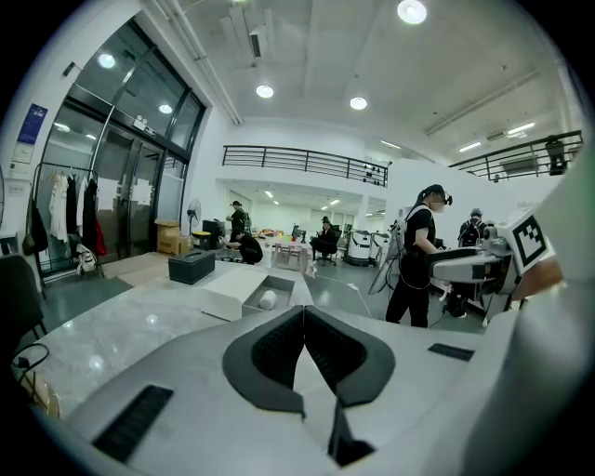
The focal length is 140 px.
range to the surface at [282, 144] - 14.5 ft
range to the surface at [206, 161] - 11.6 ft
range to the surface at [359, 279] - 9.2 ft
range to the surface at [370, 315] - 5.0 ft
